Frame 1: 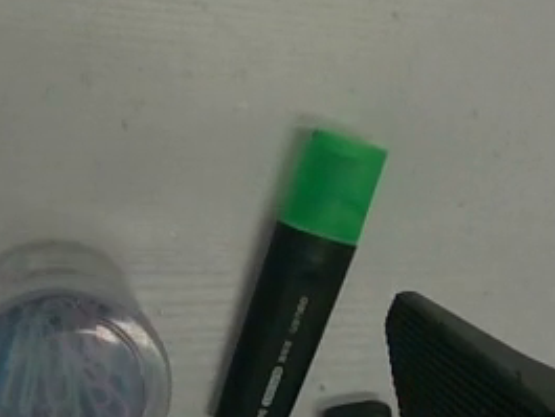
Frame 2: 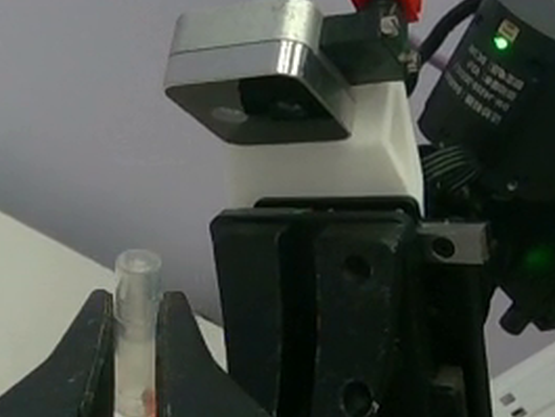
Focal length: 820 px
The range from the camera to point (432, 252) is 22 centimetres.
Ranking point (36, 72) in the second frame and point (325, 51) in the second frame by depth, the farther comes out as point (36, 72) in the second frame.
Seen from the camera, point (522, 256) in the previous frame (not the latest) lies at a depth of 30 centimetres.
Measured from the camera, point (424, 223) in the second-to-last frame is 29 centimetres away.
